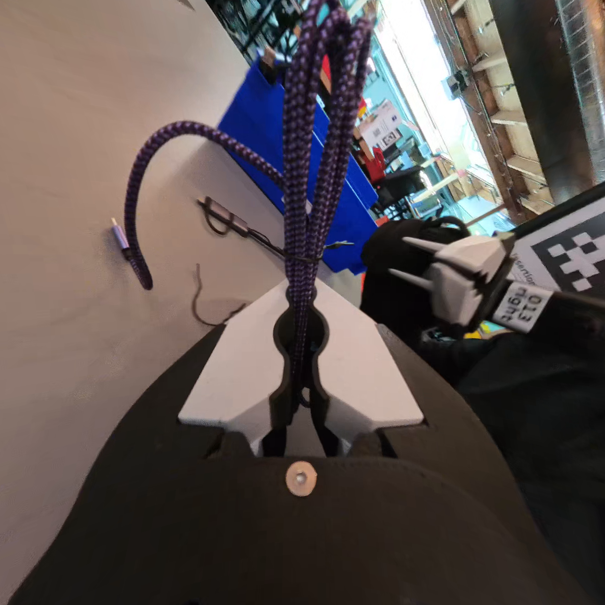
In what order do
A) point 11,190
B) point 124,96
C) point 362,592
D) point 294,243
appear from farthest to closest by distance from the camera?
point 124,96 > point 11,190 > point 294,243 > point 362,592

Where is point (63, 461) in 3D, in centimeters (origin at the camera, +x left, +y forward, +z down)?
(10.2, 10.8, 6.8)

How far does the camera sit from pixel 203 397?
0.226 ft

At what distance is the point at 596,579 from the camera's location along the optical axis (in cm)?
17.8

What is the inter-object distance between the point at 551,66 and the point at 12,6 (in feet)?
15.06

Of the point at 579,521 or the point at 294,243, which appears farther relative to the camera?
the point at 579,521

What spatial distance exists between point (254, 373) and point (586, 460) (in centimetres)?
32.2

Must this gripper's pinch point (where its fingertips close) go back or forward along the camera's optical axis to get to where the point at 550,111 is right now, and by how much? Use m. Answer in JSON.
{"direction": "forward", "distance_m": 2.867}

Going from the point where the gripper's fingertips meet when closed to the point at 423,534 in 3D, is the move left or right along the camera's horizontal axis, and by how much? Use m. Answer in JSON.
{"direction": "right", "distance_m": 0.020}

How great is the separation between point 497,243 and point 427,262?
0.06 metres

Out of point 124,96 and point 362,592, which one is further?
point 124,96

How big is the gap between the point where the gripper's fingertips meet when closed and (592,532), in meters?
0.29

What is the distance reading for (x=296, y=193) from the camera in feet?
0.27

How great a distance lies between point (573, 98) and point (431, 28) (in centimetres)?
352.7

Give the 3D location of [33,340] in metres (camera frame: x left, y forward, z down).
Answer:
(0.125, 0.118, 0.017)

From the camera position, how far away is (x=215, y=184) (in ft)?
0.92

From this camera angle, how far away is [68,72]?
0.640 feet

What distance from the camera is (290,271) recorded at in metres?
0.10

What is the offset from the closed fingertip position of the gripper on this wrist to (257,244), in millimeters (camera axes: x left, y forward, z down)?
(53, 144, -52)

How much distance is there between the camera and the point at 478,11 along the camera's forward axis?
4122mm

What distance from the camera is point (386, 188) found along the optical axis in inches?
118.04

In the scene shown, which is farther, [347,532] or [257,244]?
[257,244]

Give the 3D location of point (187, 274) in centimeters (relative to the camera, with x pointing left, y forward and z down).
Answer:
(9.0, 20.0, -2.2)

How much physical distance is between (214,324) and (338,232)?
251 millimetres

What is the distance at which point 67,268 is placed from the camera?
0.14 metres

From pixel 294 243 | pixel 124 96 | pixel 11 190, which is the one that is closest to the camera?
pixel 294 243

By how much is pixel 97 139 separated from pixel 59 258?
112mm
